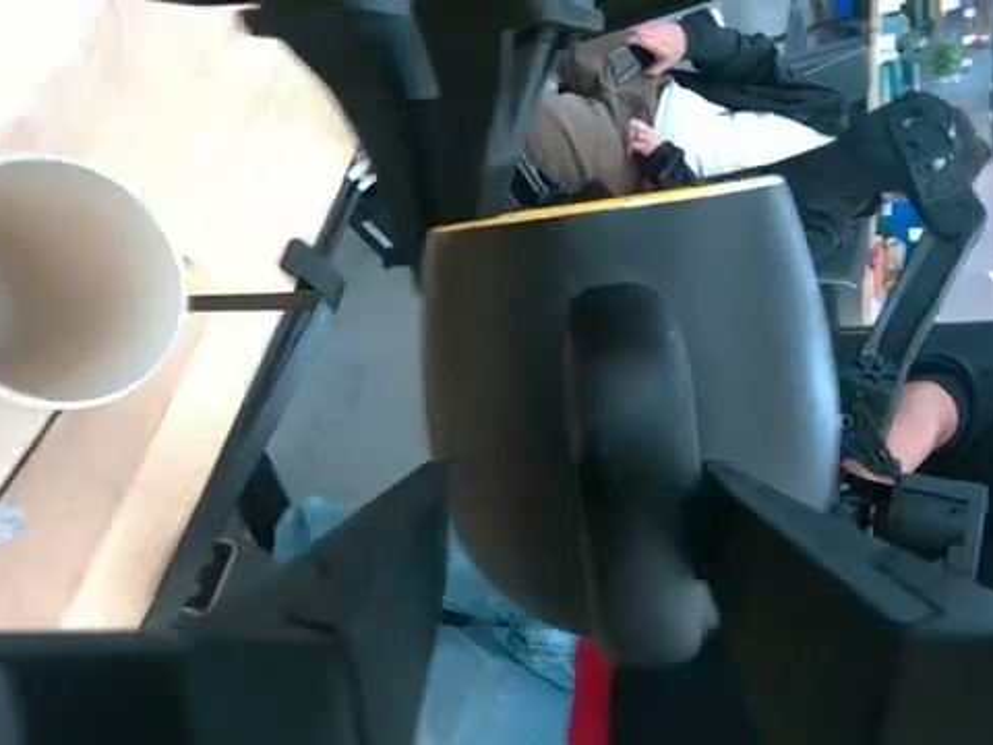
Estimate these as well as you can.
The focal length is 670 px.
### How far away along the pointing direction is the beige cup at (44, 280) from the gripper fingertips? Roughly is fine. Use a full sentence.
Only counting the approach direction, the beige cup at (44, 280) is forward of the fingertip plane by 18 cm.

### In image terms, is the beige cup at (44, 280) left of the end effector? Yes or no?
Yes.

